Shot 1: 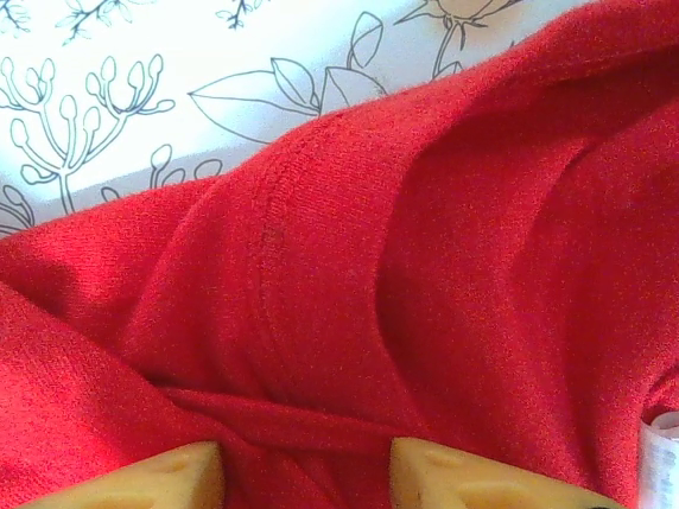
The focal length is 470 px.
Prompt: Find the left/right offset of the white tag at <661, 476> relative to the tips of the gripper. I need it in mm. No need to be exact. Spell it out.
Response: Right by sixty-seven millimetres

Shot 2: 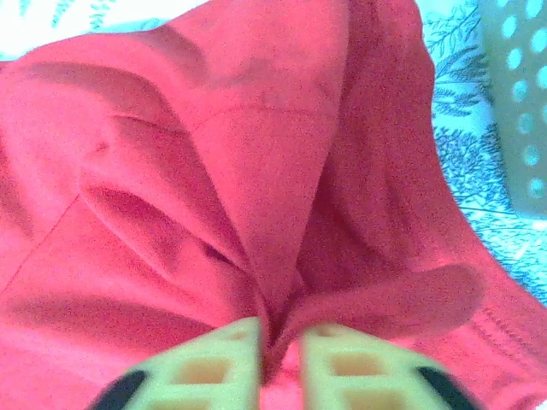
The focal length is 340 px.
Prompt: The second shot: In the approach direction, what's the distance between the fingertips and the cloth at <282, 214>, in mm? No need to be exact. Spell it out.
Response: Forty-eight millimetres

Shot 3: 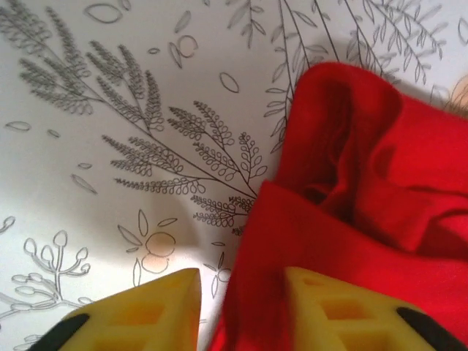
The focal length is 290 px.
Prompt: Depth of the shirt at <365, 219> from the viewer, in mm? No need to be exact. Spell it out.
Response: Ninety-nine millimetres

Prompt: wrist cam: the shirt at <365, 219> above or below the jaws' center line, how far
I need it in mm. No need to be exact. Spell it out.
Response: Up by fifteen millimetres

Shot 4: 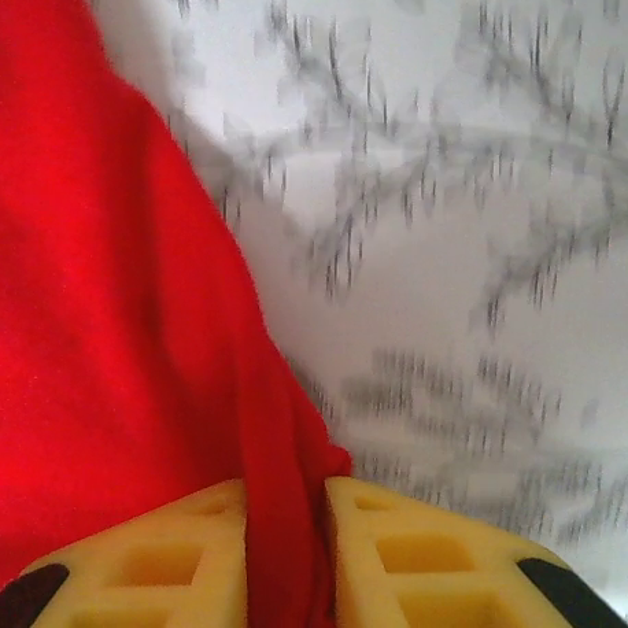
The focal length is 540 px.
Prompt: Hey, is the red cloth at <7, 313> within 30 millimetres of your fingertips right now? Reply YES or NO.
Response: NO

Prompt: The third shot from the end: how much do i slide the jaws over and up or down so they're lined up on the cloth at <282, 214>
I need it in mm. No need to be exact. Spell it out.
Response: Right by two millimetres, up by twelve millimetres

